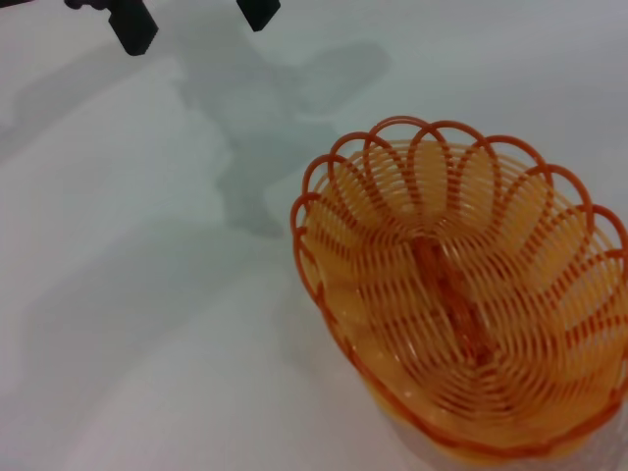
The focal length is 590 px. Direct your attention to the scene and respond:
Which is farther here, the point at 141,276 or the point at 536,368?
the point at 141,276

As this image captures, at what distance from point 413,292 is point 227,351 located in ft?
0.321

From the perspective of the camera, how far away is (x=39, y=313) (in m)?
0.321

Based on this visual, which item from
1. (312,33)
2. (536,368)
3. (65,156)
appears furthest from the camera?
(312,33)

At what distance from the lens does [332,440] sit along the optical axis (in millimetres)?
261

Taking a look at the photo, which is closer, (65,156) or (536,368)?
(536,368)

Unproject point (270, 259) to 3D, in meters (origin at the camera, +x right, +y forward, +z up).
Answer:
(-0.029, 0.339, -0.013)

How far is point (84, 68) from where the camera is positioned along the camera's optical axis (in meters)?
0.503

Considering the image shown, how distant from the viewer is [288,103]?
0.448 metres

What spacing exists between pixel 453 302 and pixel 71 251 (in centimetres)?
22.2

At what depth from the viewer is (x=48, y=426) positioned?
27.4 cm

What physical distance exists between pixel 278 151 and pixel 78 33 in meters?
0.268

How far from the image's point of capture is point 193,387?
28.4cm

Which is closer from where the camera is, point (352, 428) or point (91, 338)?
point (352, 428)

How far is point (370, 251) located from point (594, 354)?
0.384ft

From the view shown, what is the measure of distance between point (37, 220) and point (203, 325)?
145 millimetres

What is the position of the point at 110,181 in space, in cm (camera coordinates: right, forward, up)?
(-13.9, 39.7, 3.7)

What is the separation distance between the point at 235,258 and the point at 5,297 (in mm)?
127

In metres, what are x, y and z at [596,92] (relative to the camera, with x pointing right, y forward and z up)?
(0.199, 0.433, 0.104)

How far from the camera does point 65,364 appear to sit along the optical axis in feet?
0.975

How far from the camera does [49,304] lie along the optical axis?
1.067ft

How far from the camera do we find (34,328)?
314 mm

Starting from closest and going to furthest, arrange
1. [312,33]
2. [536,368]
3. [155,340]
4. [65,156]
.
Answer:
[536,368], [155,340], [65,156], [312,33]
